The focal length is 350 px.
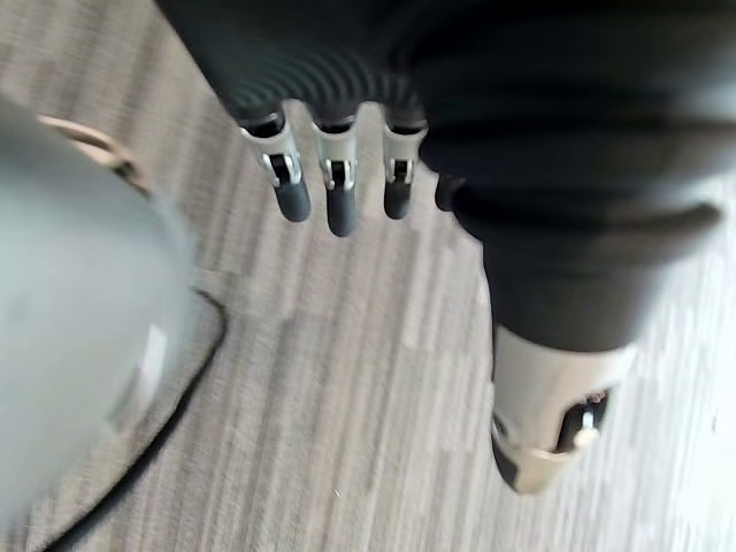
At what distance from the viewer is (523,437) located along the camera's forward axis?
0.081 meters

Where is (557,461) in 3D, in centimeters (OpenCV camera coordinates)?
(4.4, 4.3, 8.5)

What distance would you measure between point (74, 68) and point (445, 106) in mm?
642

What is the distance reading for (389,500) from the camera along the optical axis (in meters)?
0.692

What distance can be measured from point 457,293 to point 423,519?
480 millimetres

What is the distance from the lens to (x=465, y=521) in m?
0.782

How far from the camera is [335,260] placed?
63.5cm

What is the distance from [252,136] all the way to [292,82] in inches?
2.14

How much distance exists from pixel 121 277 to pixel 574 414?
19.8cm

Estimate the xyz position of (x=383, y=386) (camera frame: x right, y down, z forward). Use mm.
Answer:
(11, 200, 683)

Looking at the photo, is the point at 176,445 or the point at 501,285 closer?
the point at 501,285

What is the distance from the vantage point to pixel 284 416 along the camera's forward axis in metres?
0.594

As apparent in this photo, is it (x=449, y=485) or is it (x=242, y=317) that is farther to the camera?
(x=449, y=485)

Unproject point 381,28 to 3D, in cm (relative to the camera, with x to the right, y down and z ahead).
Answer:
(0.1, -4.4, 6.0)

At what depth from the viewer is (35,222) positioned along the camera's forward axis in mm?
125

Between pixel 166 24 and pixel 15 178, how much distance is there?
55.5cm

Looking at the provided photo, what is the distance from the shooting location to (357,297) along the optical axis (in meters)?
0.655

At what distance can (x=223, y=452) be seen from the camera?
1.803 feet

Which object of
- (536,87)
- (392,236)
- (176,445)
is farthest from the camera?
(392,236)

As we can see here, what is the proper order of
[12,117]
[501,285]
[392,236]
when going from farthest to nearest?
[392,236] → [12,117] → [501,285]

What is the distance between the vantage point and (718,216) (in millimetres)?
58

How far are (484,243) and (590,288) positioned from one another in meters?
0.021
